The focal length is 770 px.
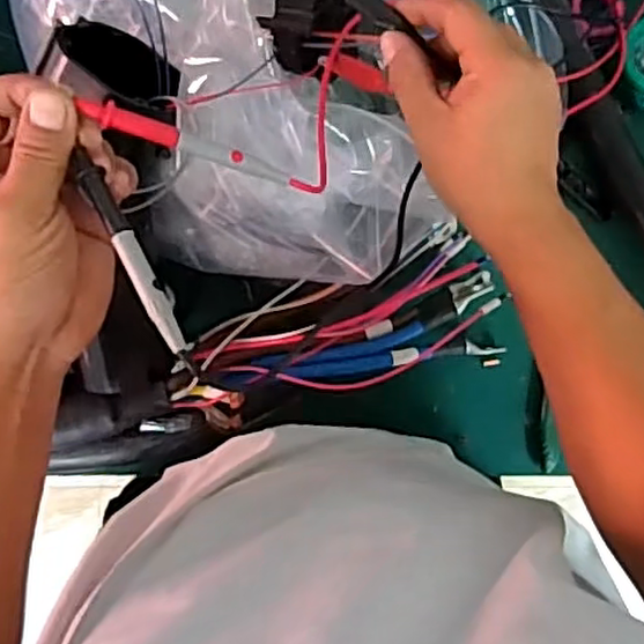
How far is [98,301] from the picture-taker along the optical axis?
36.7 centimetres

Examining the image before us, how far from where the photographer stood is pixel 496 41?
0.350 m

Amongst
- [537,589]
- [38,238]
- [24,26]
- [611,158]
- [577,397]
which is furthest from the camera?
[611,158]

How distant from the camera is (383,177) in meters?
0.443

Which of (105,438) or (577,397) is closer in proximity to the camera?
(577,397)

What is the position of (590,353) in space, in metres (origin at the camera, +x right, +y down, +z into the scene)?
(0.129, 0.015, 0.363)

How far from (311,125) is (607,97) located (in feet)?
0.850

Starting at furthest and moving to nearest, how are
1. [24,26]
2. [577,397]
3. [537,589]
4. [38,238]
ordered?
[24,26], [577,397], [38,238], [537,589]

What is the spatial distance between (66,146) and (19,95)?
0.029 meters

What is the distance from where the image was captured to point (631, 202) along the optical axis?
1.818 feet

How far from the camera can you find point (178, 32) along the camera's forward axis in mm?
481

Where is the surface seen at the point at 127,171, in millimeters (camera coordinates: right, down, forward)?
(-90, -70, 364)

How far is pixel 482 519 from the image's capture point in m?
0.367

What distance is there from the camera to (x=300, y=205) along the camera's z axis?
45.7 cm

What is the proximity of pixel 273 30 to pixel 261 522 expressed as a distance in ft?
0.905

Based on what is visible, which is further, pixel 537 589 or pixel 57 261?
pixel 57 261

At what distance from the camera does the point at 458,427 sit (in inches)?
22.93

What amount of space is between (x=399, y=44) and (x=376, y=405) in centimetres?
28.7

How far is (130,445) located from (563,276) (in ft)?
1.068

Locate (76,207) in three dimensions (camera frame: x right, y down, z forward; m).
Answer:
(-0.107, -0.051, 0.348)

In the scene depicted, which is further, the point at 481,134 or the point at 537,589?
the point at 481,134

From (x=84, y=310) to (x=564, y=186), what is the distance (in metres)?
0.373

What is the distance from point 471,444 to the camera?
1.907ft
